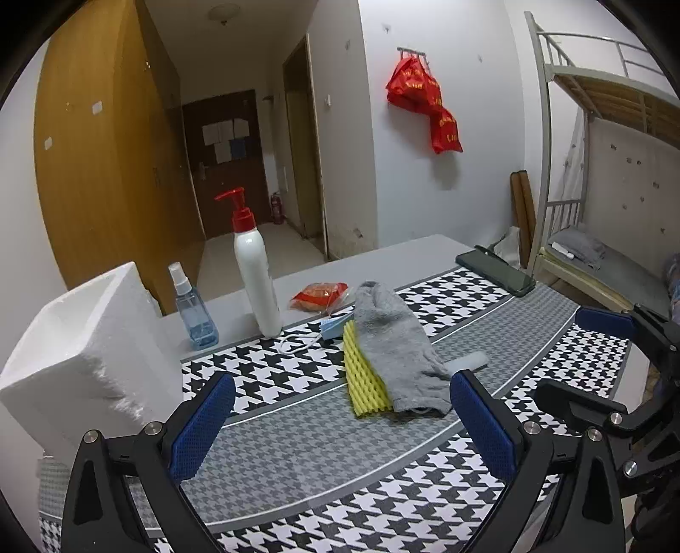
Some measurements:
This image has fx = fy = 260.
Prompt: Pixel column 361, row 272 or pixel column 228, row 277: which one is nearer the camera?
A. pixel column 361, row 272
B. pixel column 228, row 277
Response: A.

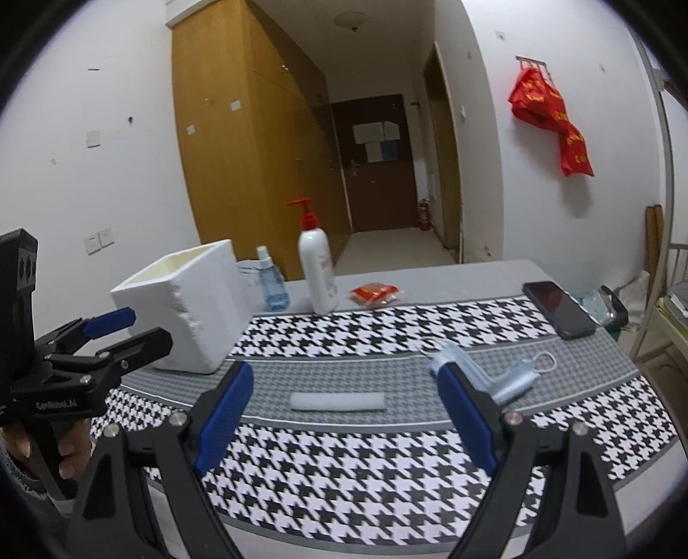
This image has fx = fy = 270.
Prompt: Pixel column 271, row 357 or pixel column 438, row 402: which one is nearer the camera?
A. pixel column 438, row 402
B. pixel column 271, row 357
Response: A.

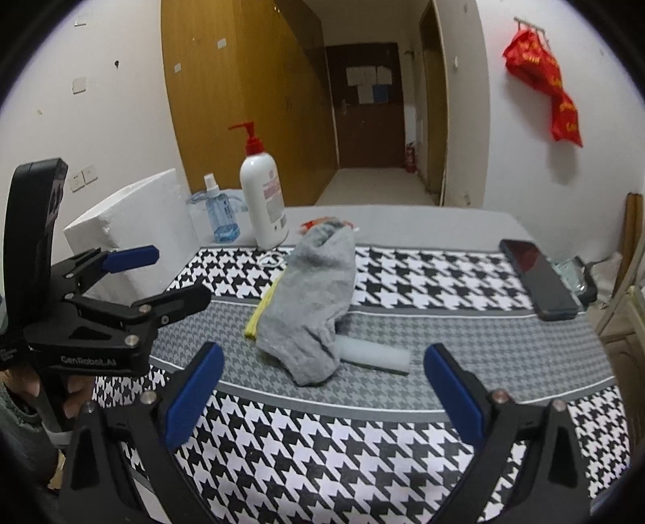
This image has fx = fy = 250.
Prompt: Pixel column 471, row 268 or pixel column 318, row 148: which one is nearer the camera?
A. pixel column 471, row 268
B. pixel column 318, row 148
Response: A.

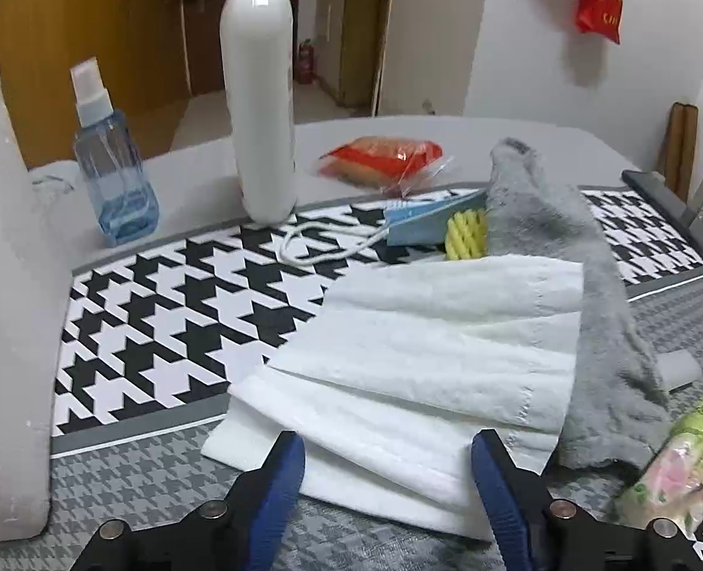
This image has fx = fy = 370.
Prompt: Pixel column 289, row 444 or pixel column 615, row 97: which one is nearer the camera?
A. pixel column 289, row 444
B. pixel column 615, row 97
Response: A.

